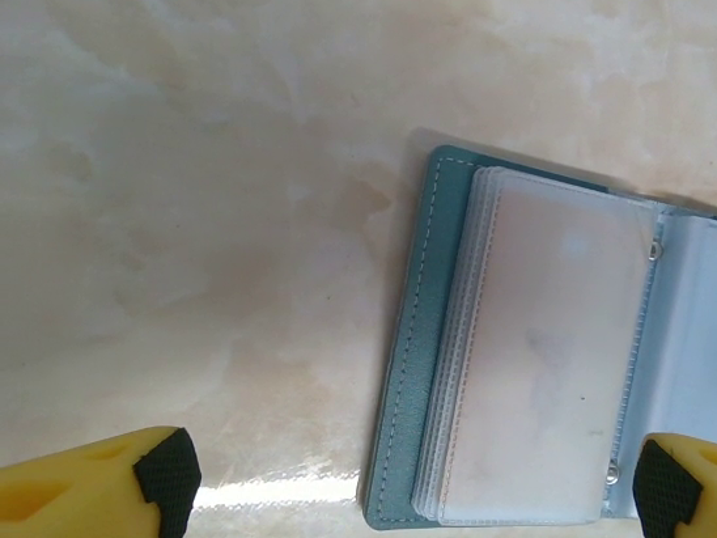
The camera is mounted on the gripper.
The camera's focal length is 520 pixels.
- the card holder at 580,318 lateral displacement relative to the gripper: 4.6 cm to the right
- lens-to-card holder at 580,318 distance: 14.4 cm
